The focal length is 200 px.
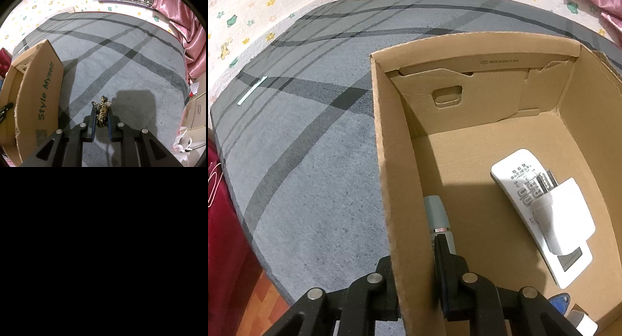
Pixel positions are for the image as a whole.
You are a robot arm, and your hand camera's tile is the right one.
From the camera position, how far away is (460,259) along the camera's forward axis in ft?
0.295

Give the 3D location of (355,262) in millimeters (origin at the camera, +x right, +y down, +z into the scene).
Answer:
(-59, 91, 170)

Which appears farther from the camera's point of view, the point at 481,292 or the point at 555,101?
the point at 555,101

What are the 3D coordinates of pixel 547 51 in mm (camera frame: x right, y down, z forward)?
(127, -120, 135)

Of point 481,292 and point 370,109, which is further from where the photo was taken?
point 370,109

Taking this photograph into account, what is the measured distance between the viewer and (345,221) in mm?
193

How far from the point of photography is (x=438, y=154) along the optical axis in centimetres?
21.4

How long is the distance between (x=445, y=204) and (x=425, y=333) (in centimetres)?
13.2

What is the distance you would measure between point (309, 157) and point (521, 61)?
28.7 centimetres

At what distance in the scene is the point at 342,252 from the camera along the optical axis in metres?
0.177

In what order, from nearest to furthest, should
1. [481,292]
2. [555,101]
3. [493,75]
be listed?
[481,292], [493,75], [555,101]

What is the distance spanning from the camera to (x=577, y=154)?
0.592ft

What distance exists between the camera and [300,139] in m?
0.283

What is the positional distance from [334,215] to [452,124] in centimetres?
16.7

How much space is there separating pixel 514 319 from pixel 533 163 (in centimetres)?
14.4

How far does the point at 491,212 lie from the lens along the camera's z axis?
172mm

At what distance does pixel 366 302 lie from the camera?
60 mm

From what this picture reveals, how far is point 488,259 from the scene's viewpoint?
0.151 metres

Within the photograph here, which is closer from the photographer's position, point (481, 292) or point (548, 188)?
point (481, 292)

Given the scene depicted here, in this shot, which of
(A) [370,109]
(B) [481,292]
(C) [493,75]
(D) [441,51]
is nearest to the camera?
(B) [481,292]

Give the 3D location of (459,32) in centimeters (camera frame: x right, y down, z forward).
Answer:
(10.5, -34.4, 39.7)

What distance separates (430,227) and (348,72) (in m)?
0.370

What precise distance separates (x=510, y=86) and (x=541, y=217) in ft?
0.449
